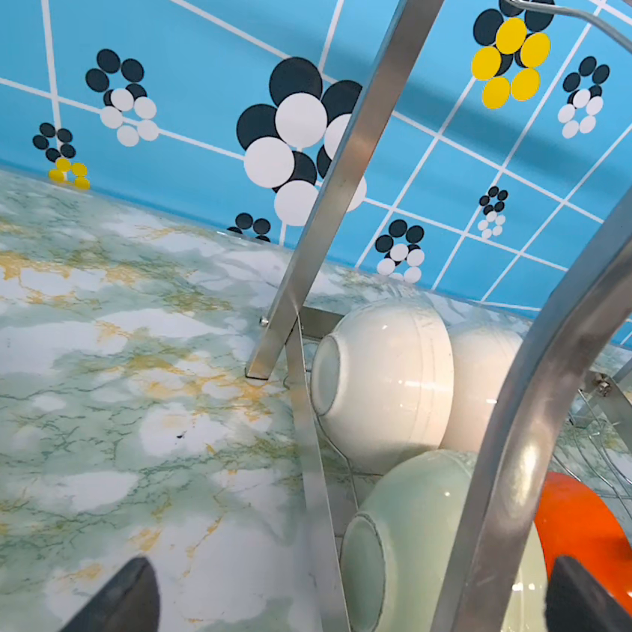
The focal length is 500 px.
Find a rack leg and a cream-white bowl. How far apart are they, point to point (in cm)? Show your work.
Rack leg: pixel (386, 83), depth ~ 29.4 cm
Cream-white bowl: pixel (381, 373), depth ~ 31.3 cm
Gap in the image plane ~ 16.1 cm
Depth gap = 31.3 - 29.4 = 1.9 cm
Total distance = sqrt(gap in the image plane**2 + depth gap**2) = sqrt(16.1**2 + 1.9**2) = 16.2 cm
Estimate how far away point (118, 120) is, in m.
0.51
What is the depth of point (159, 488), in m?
0.32
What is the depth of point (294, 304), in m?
0.39
